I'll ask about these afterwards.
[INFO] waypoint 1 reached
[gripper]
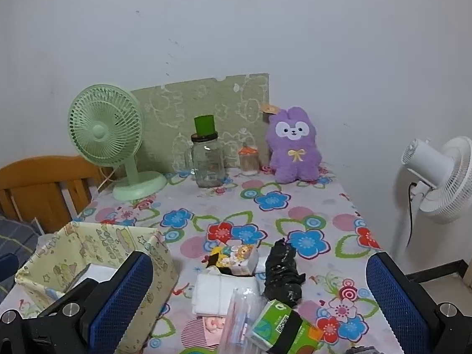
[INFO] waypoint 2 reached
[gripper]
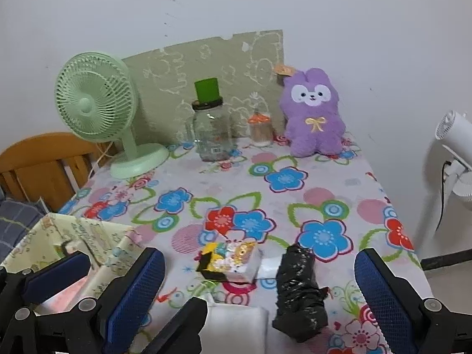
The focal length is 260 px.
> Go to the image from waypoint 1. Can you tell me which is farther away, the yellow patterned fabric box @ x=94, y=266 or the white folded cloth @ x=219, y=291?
the yellow patterned fabric box
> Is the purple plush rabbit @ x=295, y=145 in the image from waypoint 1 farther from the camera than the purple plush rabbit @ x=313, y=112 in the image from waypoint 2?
yes
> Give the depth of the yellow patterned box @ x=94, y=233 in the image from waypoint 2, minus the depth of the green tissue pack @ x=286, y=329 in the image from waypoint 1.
3.8 cm
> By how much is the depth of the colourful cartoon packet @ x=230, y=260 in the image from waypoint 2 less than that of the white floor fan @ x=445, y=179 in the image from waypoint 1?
31.6 cm
